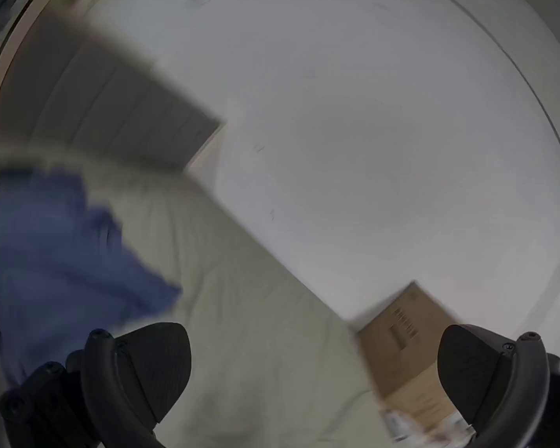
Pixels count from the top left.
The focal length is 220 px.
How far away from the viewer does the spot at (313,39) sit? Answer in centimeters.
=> 111.3 centimeters
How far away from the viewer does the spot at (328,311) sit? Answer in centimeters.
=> 128.3 centimeters
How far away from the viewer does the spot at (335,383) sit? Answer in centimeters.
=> 67.0 centimeters
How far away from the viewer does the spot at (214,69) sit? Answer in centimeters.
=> 120.5 centimeters
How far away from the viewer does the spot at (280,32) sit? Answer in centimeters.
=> 112.8 centimeters
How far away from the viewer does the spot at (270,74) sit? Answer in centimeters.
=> 117.5 centimeters
